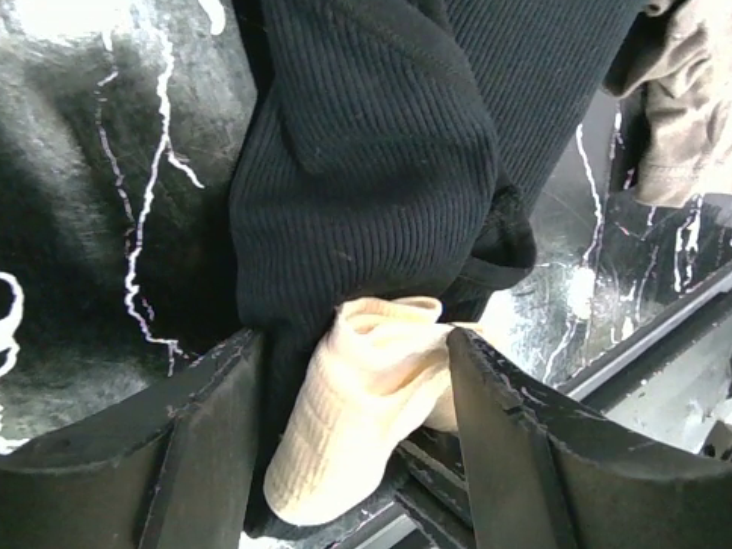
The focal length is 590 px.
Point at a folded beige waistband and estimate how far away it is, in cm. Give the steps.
Location: (339, 442)
Opposite edges: (333, 519), (421, 297)
Apparent span = sqrt((421 - 333)**2 + (519 - 297)**2) = 239 px
Actual span ~ 5.6 cm
Distance = focal length * actual span / apparent span = 590 * 5.6 / 239 = 13.8 cm
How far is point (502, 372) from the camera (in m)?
0.107
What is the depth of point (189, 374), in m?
0.104
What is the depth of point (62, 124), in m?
0.107
